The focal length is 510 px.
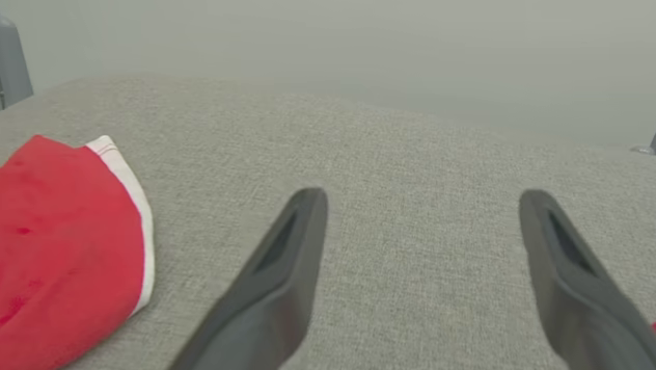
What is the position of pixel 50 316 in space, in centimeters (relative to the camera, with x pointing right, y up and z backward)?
(-9.8, -4.7, -20.6)

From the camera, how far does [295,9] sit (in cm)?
70.1

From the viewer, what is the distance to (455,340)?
21.5 centimetres

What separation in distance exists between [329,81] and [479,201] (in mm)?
473

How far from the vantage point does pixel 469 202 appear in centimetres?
29.8

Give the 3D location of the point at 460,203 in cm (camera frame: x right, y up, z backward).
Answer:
(7.9, -1.1, -29.8)

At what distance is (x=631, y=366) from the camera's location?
0.06 metres

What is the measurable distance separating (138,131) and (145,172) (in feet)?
0.18

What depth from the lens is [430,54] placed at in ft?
2.21

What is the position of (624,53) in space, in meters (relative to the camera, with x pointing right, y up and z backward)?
(0.378, 0.170, -0.592)

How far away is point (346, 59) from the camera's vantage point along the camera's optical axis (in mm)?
716

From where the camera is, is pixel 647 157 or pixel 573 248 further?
pixel 647 157

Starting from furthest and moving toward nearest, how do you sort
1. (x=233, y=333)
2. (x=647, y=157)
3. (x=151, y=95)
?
(x=151, y=95)
(x=647, y=157)
(x=233, y=333)

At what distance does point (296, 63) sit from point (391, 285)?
0.55 metres

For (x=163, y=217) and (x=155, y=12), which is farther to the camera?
(x=155, y=12)

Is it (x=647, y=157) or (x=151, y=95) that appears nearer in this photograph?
(x=647, y=157)

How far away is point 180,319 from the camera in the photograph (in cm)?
22.9

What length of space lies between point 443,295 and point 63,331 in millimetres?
150

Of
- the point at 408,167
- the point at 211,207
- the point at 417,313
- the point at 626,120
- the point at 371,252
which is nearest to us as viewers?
the point at 417,313

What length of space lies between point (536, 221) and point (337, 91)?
67.0 centimetres

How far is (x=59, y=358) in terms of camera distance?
0.670 feet

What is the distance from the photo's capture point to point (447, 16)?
2.098 feet

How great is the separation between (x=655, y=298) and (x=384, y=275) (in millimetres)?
138
